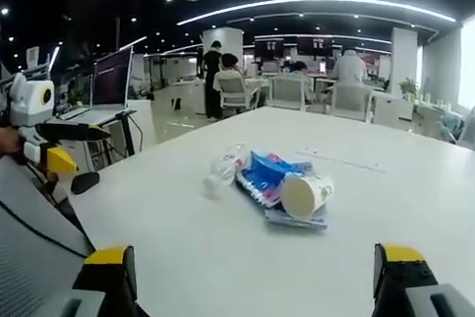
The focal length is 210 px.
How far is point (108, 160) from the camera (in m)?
1.469
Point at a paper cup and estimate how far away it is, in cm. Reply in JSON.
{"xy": [304, 193], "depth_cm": 31.8}
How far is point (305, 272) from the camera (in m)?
0.254
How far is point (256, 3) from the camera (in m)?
3.570
